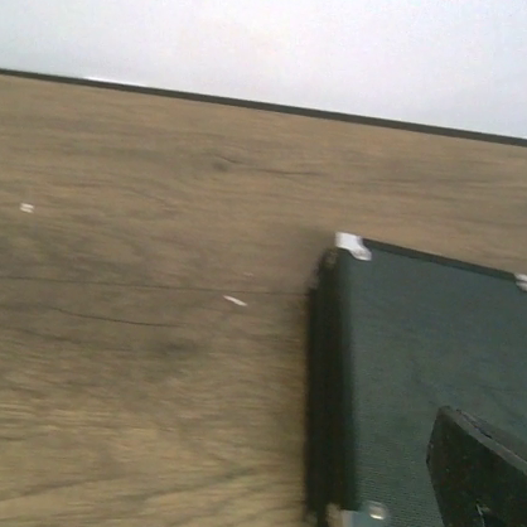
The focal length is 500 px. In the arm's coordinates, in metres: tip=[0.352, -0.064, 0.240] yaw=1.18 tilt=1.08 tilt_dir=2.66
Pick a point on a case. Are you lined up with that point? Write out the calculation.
Case: pixel (464, 347)
Where the gripper would land if lowered vertically: below the image
Error right in the image ≈ 0.201 m
Error up in the image ≈ 0.119 m
Image right, in the arm's axes = (cos(yaw), sin(yaw)) = (cos(1.18), sin(1.18)) = (0.381, 0.925)
Image up, in the arm's axes = (-sin(yaw), cos(yaw)) = (-0.925, 0.381)
Move = error right × image right + error up × image up = 0.201 × (0.381, 0.925) + 0.119 × (-0.925, 0.381) = (-0.033, 0.231) m
Goal = tip + move = (0.352, -0.064) + (-0.033, 0.231) = (0.319, 0.167) m
Length of the move = √((-0.033)² + 0.231²) = 0.233 m
Lined up (within 0.02 m)? 0.233 ≥ 0.02, so no
